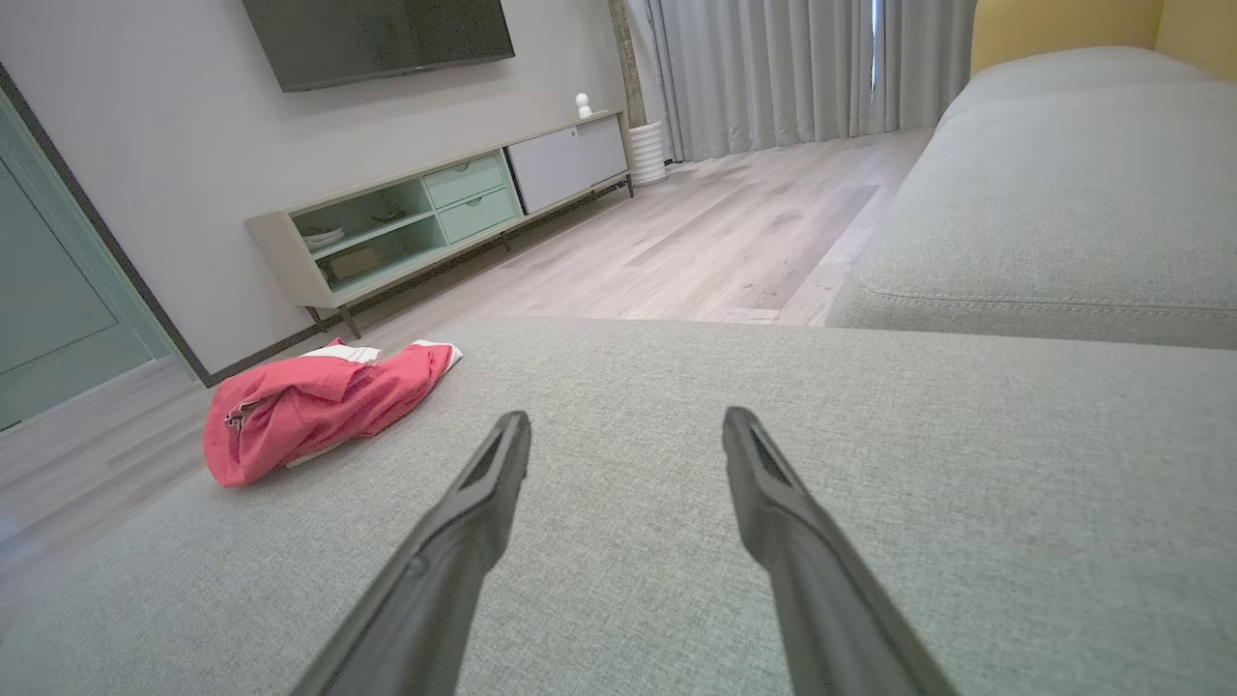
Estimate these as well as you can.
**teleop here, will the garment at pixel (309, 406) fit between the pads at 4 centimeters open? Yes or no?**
no

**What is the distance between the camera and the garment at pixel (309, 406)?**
Looks like 12.4 inches.

